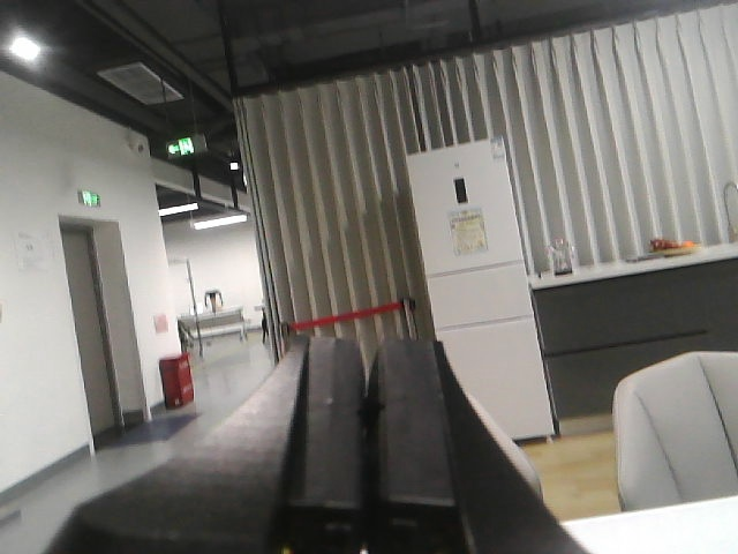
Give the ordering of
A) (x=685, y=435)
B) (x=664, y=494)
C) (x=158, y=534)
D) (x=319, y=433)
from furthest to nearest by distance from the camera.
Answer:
(x=685, y=435)
(x=664, y=494)
(x=319, y=433)
(x=158, y=534)

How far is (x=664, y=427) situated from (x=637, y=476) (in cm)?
13.3

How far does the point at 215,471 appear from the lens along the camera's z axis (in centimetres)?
7.3

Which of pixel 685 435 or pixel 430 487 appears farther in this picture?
pixel 685 435

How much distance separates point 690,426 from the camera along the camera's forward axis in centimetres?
108.2

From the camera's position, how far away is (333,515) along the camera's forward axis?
7.3 centimetres

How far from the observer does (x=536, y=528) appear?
0.225 feet

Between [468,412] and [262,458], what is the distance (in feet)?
0.110

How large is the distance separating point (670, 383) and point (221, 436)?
123.4 cm

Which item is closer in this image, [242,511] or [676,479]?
[242,511]

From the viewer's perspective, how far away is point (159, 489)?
0.068m

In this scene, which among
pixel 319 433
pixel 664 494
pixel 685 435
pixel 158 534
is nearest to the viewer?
pixel 158 534

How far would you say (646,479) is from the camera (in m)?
1.005

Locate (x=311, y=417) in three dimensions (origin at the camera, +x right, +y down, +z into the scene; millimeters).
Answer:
(-9, 26, 90)

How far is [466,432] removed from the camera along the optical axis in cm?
8.5

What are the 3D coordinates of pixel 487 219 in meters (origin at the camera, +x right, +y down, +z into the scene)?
(0.726, -0.195, 3.498)

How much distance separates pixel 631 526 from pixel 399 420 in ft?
3.071

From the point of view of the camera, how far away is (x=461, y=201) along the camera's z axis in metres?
3.518

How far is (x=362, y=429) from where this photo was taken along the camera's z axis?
89 mm

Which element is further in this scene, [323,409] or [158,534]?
[323,409]

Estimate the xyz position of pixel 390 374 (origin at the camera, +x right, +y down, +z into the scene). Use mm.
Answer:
(4, 21, 99)

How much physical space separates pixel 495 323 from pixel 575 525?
2662 millimetres

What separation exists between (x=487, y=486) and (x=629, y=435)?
1.129 metres
